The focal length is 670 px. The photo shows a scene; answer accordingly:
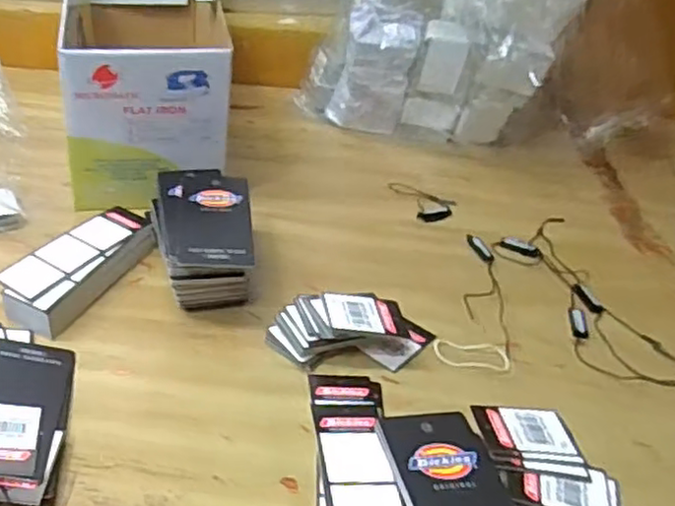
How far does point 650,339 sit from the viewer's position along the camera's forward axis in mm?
498

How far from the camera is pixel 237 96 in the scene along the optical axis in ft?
2.350

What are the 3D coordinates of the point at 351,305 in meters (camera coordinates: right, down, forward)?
(0.007, 0.034, 0.434)

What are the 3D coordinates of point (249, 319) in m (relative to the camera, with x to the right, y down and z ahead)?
(-0.061, 0.046, 0.451)

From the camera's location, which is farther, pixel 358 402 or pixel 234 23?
pixel 234 23

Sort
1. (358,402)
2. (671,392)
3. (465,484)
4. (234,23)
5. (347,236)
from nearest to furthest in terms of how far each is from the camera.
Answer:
(465,484) → (358,402) → (671,392) → (347,236) → (234,23)

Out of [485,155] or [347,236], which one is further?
[485,155]

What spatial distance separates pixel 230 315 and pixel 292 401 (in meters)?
0.090

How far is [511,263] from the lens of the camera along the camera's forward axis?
54.6 cm

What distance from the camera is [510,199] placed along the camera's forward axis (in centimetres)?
62.8

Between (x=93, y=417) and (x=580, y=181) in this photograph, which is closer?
(x=93, y=417)

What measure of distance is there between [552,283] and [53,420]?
0.369 meters

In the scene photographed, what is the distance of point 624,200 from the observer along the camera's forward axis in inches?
25.47

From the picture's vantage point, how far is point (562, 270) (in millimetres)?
547

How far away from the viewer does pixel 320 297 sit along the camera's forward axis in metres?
0.437

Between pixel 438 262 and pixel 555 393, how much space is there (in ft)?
0.448

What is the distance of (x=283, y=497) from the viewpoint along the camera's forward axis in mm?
342

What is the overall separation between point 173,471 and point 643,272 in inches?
15.50

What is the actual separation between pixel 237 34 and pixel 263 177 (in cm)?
22.4

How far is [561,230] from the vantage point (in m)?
0.593

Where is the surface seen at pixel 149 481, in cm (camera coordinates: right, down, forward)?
(-9.9, 12.1, 33.4)

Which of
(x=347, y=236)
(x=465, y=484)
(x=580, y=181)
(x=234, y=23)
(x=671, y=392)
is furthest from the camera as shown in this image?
(x=234, y=23)

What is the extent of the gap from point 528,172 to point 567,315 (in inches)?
8.28
